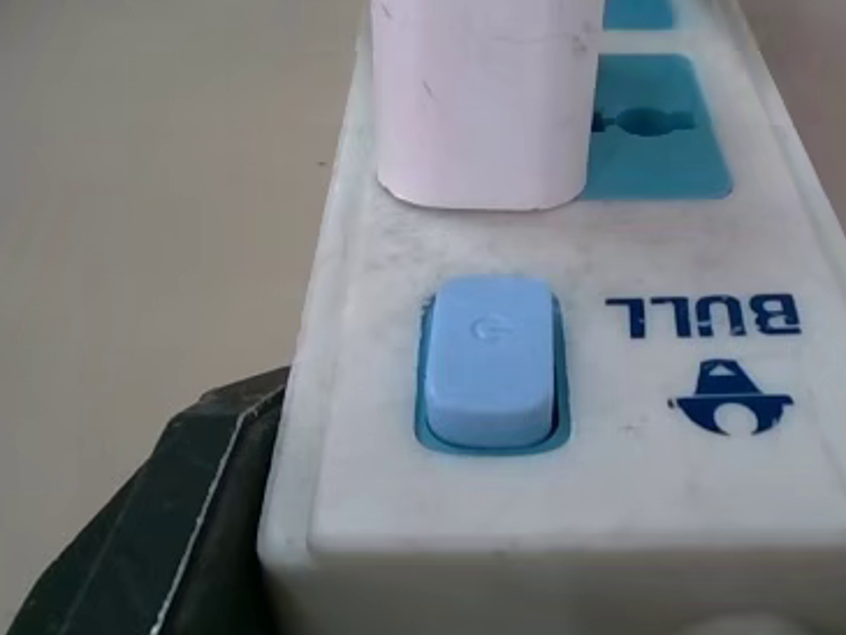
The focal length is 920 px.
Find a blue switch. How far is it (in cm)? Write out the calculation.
Pixel: (490, 365)
Opposite edges: (420, 363), (562, 363)
Span in pixels = 562 - 420 = 142 px
Real span ≈ 1.2 cm
Depth = focal length × real span / span in pixels = 920 × 1.2 / 142 = 7.8 cm
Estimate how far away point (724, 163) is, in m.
0.099
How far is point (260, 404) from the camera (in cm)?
8.0
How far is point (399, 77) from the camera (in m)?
0.085
